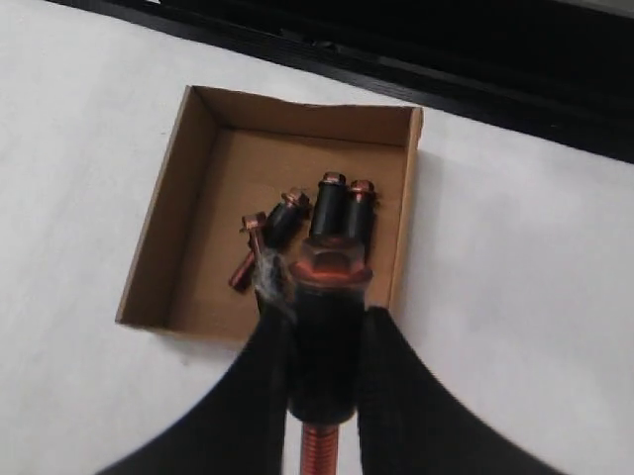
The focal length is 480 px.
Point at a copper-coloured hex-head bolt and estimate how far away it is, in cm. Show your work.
Position in the image: (331, 262)
Edges: (299, 260), (364, 264)
Size in the image = sqrt((364 - 299)^2 + (264 - 260)^2) = 65 px
Real size ≈ 1.5 cm
Distance from the camera = focal length * real size / size in the image = 480 * 1.5 / 65 = 11.1 cm
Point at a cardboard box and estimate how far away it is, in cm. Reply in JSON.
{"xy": [241, 147], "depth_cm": 34.6}
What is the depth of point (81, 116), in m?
0.371
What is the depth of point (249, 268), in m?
0.313
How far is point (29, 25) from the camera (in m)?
0.409
